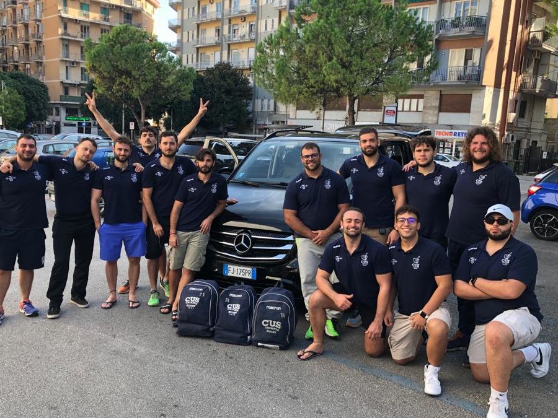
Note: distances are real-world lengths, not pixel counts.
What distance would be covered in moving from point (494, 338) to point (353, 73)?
21.5 m

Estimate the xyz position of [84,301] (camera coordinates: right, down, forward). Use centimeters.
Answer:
(-214, 101, 527)

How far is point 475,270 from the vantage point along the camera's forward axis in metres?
3.88

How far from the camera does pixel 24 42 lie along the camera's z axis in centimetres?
7470

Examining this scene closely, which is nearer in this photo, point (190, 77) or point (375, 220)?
point (375, 220)

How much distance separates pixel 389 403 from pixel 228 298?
1.75m

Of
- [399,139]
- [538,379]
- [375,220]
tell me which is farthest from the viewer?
[399,139]

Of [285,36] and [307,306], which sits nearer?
[307,306]

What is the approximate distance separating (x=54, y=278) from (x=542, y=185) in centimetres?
932

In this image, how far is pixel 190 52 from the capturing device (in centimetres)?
5926

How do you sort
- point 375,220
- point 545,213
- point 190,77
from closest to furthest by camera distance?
point 375,220 → point 545,213 → point 190,77

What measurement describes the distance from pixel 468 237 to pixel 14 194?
4329 millimetres

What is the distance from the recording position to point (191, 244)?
197 inches

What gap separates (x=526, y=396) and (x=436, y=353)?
724 millimetres

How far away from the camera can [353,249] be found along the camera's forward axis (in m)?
4.19

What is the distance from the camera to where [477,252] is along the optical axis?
3948mm

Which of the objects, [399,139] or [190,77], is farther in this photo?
[190,77]

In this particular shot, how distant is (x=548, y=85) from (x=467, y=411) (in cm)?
4166

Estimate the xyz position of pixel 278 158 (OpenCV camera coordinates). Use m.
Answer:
(-0.01, -0.66, 6.34)

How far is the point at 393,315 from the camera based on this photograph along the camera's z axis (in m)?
4.22

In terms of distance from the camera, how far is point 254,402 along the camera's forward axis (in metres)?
3.46

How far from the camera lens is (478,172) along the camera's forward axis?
4520 mm

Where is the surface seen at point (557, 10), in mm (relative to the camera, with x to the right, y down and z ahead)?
(5646, -4022, 9947)
